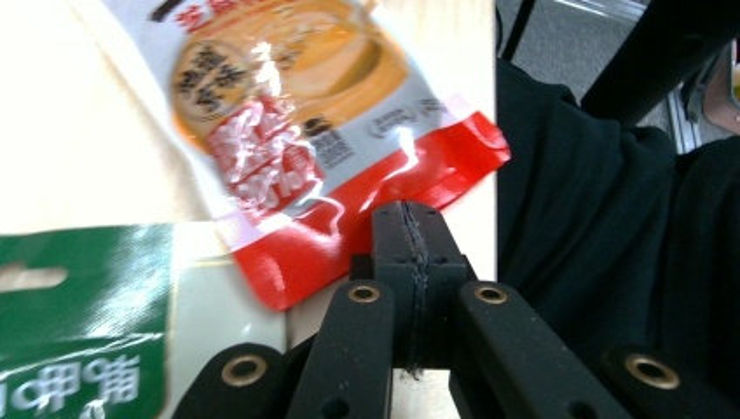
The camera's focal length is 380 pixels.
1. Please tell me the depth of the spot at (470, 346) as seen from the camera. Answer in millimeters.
approximately 63 mm
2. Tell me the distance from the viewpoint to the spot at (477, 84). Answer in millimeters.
approximately 144 mm
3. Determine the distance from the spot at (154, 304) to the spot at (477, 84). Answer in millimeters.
approximately 129 mm
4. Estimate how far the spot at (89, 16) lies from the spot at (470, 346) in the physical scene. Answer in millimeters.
approximately 152 mm
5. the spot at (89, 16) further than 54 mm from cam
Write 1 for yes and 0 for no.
1
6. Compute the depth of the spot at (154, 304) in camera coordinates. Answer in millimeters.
approximately 95 mm
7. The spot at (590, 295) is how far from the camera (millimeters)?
approximately 189 mm
